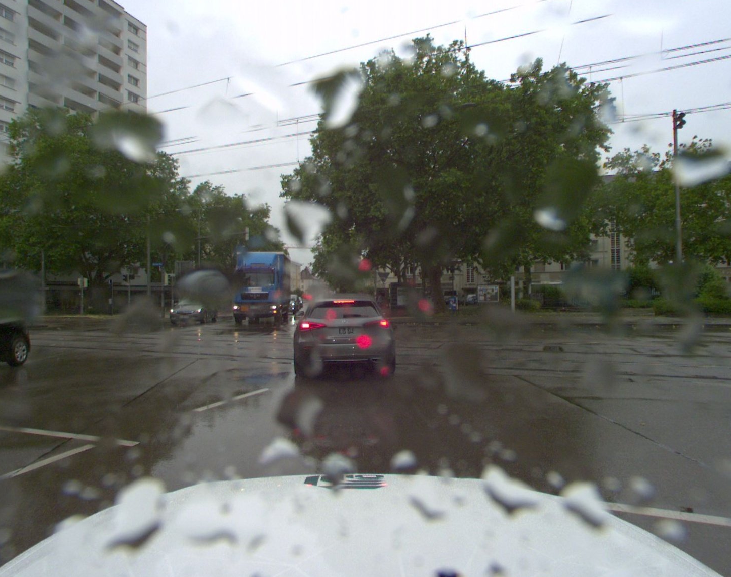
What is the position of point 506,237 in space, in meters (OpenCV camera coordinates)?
(11.89, -4.25, 42.57)

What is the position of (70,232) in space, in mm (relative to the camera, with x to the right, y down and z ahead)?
(-28490, -5264, 45299)

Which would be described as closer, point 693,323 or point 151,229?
point 693,323

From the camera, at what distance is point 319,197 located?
3239 centimetres

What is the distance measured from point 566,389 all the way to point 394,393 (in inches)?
99.6

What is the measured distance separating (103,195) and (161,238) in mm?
6566

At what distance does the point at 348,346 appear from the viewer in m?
7.85

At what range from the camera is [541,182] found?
2793 cm

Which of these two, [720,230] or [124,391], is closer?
[124,391]

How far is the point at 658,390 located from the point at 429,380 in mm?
3180

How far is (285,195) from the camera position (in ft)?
110

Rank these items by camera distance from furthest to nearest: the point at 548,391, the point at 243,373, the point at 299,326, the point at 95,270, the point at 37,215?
the point at 95,270 → the point at 37,215 → the point at 243,373 → the point at 299,326 → the point at 548,391

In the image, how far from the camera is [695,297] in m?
33.5

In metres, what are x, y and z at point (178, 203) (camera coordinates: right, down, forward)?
(-20.35, -9.05, 51.67)

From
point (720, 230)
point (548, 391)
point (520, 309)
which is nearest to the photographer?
point (548, 391)

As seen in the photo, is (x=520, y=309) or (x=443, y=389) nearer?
(x=443, y=389)

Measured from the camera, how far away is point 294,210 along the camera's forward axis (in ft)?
118

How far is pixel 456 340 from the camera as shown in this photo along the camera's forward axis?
14.8 metres

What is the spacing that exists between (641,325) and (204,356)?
2020cm

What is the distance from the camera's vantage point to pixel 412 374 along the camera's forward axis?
845 centimetres

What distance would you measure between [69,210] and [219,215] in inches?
1068

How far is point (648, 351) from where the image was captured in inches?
454

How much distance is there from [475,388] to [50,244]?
48265 millimetres
